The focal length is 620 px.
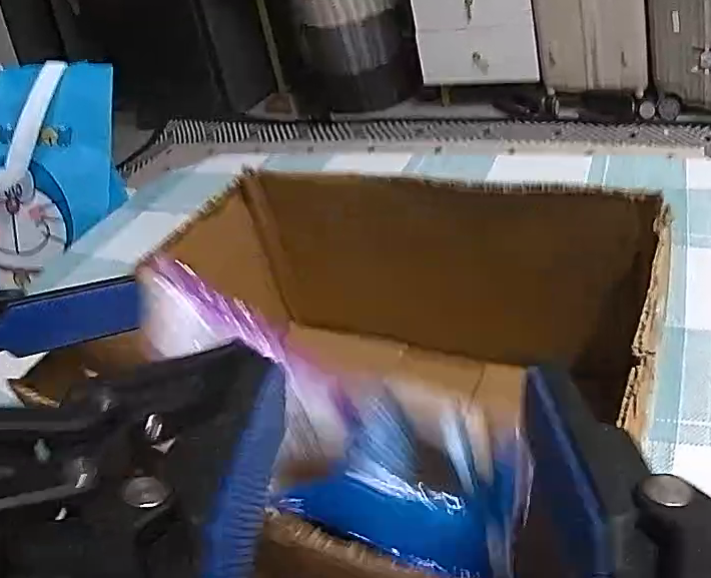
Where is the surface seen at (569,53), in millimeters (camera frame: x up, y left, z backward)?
(748, -683, -1789)

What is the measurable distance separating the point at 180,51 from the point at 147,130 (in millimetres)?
426

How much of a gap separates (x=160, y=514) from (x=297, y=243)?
26.6 cm

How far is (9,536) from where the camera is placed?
2.80 inches

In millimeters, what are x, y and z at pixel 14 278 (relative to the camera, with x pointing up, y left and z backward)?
(3, 421, -678)

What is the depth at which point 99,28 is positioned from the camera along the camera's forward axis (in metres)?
2.52

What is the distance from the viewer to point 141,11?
2319 millimetres

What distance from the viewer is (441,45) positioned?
2.00m

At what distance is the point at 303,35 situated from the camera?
215.4 centimetres

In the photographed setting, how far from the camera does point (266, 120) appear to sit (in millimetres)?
2343

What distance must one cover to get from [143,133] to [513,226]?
262.6 centimetres

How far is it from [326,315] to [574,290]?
151 millimetres

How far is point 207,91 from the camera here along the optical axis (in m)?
2.40

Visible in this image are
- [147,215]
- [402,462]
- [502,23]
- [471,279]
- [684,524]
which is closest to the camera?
[684,524]

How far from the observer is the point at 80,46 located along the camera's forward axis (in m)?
2.67

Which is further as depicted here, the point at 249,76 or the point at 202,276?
the point at 249,76

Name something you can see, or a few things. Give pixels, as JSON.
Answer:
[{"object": "blue cookie packet", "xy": [397, 508]}]

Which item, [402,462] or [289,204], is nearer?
[402,462]
